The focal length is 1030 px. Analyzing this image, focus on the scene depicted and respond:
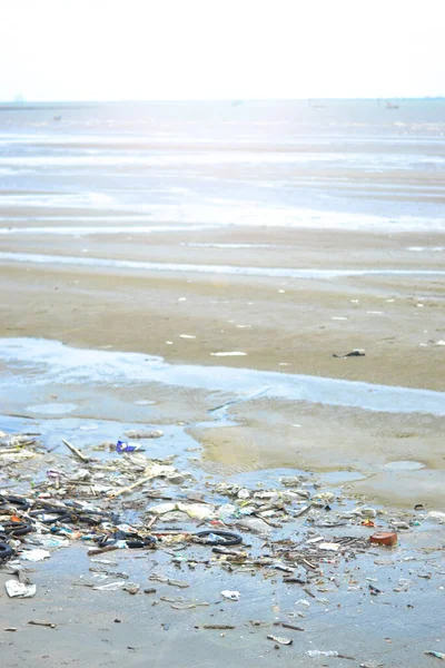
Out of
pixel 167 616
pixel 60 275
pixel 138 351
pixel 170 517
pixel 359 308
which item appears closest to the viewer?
pixel 167 616

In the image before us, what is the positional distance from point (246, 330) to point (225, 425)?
4667 millimetres

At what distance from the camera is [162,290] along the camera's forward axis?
18422 millimetres

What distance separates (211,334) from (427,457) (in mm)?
5705

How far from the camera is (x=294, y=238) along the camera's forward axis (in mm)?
25344

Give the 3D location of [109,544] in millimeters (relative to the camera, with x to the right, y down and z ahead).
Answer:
(-778, 1453, 7121)

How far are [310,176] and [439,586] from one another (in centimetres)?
4082

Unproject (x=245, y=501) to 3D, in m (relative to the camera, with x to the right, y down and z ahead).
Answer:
(0.18, 1.33, 8.22)

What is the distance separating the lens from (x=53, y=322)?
15.8m

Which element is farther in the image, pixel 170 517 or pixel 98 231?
pixel 98 231

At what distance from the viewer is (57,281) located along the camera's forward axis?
19406mm

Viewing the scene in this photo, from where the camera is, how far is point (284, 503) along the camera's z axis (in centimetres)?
821

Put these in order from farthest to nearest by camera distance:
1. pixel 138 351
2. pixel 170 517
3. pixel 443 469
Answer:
1. pixel 138 351
2. pixel 443 469
3. pixel 170 517

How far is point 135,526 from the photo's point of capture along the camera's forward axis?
7590 millimetres

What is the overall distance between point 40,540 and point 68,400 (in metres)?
4.49

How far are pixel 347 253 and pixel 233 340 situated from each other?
9.01 meters

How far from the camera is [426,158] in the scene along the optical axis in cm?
6056

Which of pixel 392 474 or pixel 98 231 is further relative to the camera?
pixel 98 231

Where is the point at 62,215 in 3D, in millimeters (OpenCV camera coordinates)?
(-4689, -3480, 30344)

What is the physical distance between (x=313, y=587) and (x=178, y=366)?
6855 millimetres

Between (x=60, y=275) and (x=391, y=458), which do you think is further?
(x=60, y=275)

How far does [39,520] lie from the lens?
24.8ft

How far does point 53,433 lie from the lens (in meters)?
10.3
